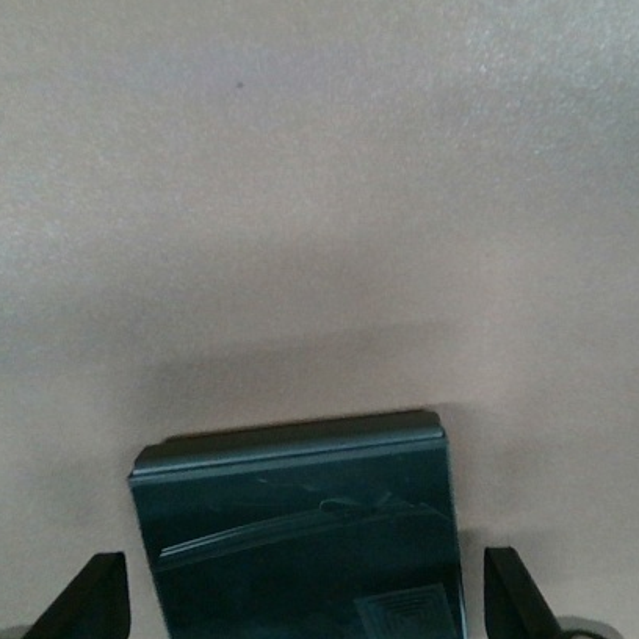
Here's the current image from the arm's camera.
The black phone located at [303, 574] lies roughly 1.2 inches from the fingertips.
